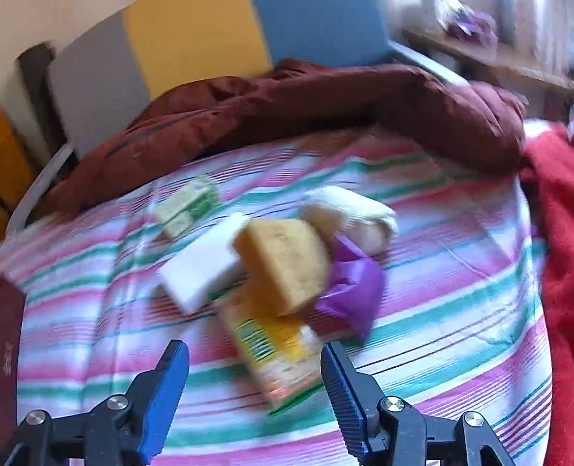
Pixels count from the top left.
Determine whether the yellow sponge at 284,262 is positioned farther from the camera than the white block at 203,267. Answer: No.
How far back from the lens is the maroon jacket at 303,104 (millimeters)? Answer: 339 millimeters.
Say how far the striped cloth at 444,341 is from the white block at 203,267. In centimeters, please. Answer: 19.7 centimeters.
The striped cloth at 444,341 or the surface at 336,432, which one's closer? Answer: The surface at 336,432.
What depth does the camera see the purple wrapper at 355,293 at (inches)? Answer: 6.9 inches.
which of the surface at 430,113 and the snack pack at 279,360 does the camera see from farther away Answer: The surface at 430,113.
